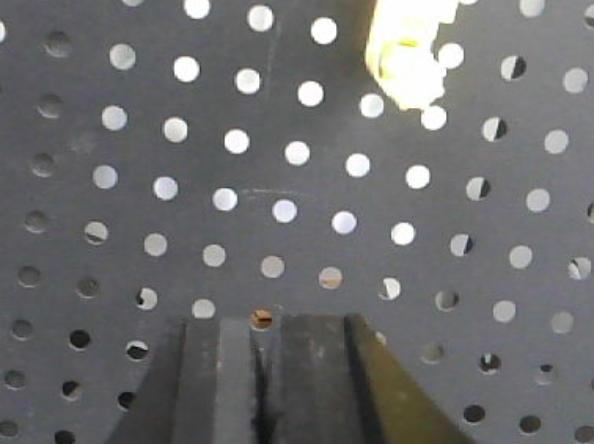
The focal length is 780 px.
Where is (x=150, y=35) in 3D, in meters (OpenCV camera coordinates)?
(-0.037, -0.047, 0.192)

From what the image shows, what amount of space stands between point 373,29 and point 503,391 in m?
0.110

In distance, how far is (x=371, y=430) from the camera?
0.087m

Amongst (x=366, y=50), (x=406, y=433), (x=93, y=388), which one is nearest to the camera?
(x=406, y=433)

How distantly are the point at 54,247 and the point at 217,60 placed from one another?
0.221 ft

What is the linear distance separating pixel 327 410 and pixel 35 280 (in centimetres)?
14.2

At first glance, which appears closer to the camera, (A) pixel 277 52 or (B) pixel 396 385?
(B) pixel 396 385

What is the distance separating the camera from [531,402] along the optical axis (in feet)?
0.750

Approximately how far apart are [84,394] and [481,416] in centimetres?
11.4

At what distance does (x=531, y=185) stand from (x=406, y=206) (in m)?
0.033

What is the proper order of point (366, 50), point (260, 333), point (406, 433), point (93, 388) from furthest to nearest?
point (93, 388), point (366, 50), point (260, 333), point (406, 433)

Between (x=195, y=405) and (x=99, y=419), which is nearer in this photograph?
(x=195, y=405)

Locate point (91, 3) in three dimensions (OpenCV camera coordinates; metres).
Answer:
(-0.051, -0.054, 0.189)

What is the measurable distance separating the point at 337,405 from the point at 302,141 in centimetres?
11.7

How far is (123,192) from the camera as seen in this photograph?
205 millimetres

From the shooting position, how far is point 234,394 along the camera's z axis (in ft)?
0.310

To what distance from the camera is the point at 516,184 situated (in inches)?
8.20

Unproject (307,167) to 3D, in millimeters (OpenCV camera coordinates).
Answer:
(3, -15, 205)

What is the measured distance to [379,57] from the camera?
184 millimetres

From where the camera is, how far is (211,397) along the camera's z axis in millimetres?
93

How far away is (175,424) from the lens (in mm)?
88

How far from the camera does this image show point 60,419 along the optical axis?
0.740 feet

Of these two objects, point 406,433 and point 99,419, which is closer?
point 406,433
